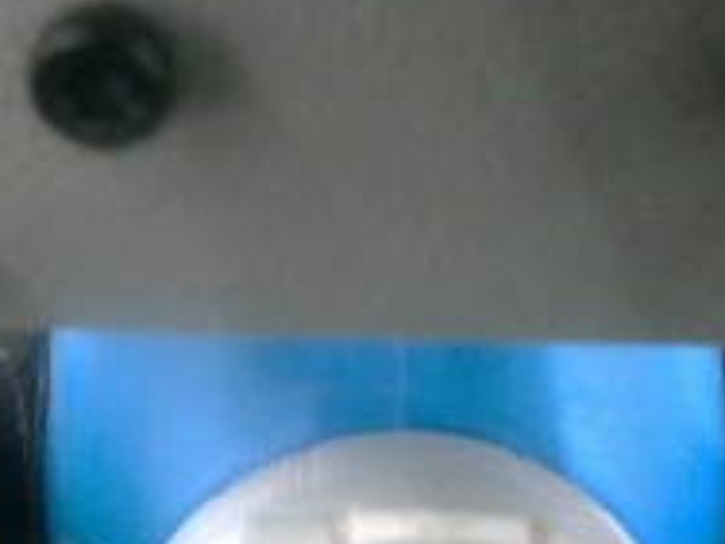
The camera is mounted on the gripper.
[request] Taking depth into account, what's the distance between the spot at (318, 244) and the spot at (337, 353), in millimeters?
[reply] 18 mm
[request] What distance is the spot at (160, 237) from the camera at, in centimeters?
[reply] 5.2 cm
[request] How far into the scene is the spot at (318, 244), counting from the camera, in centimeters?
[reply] 5.2 cm
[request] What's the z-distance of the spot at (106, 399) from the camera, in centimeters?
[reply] 7.1 cm
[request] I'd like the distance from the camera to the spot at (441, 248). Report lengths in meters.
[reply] 0.053 m
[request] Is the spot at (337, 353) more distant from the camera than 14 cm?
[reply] No
